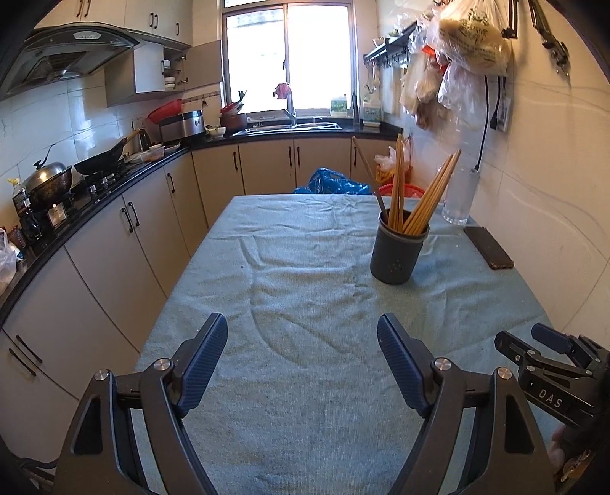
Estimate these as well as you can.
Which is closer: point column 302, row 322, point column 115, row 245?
point column 302, row 322

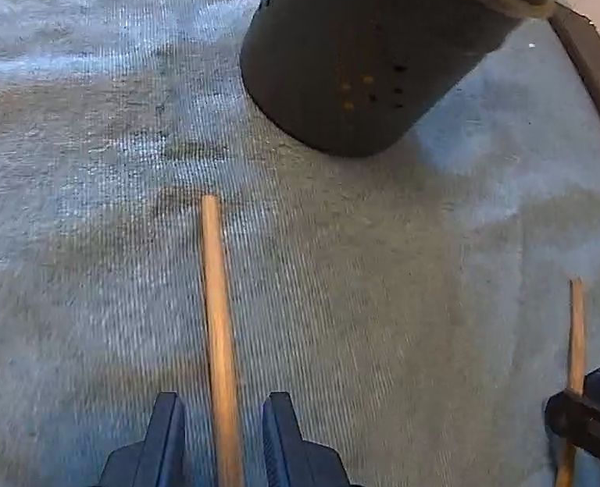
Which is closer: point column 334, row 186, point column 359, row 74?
point column 359, row 74

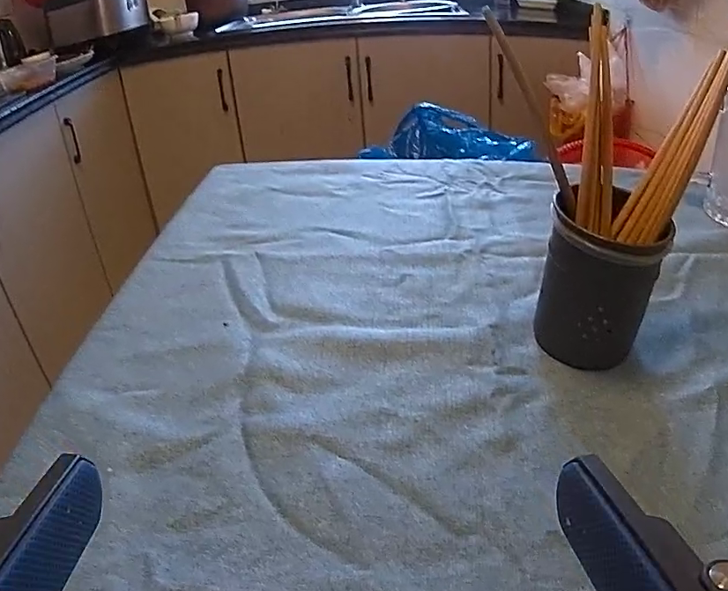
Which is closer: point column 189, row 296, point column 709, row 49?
point column 189, row 296

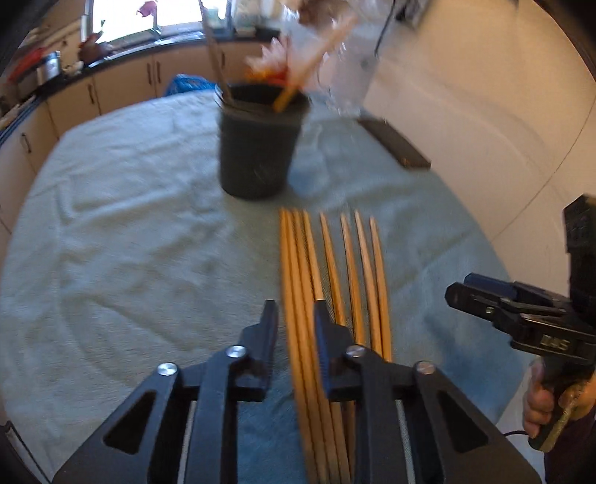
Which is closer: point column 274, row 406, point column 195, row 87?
point column 274, row 406

